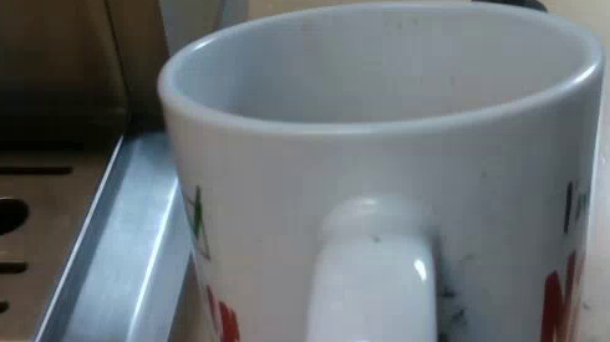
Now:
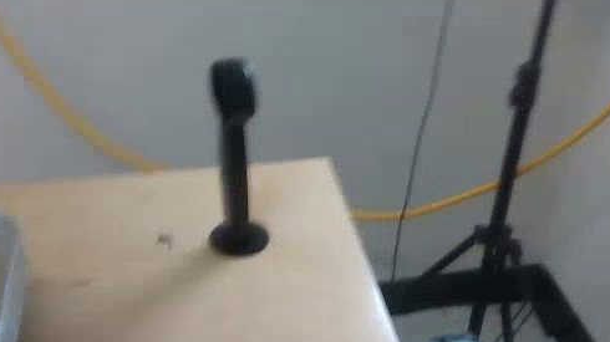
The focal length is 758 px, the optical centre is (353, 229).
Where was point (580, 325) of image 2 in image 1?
out of view
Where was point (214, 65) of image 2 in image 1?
out of view
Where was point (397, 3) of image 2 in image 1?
out of view
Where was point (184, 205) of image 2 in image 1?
out of view
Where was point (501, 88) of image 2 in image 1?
out of view
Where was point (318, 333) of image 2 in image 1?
out of view
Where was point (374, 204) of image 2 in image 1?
hidden
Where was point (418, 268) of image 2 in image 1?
out of view
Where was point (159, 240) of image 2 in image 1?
hidden
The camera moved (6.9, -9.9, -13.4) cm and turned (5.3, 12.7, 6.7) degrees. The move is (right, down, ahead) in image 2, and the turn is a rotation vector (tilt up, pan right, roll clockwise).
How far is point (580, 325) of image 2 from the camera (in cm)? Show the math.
Match in image 1: out of view, so can't triangulate
Depth ≈ 150.1 cm
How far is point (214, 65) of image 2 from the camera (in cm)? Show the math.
Match in image 1: out of view, so can't triangulate
Depth ≈ 52.4 cm
